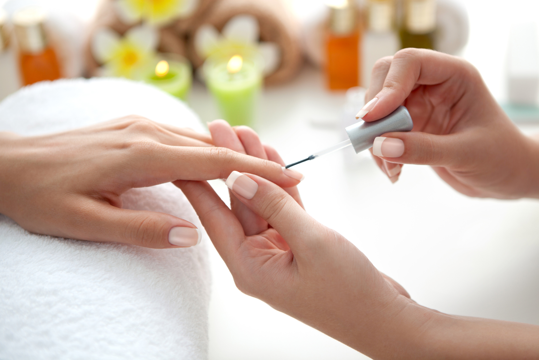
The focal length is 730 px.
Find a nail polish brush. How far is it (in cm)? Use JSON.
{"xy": [367, 133], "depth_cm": 34.5}
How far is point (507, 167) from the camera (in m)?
0.390
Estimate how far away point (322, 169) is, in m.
0.466
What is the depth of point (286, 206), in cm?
33.6
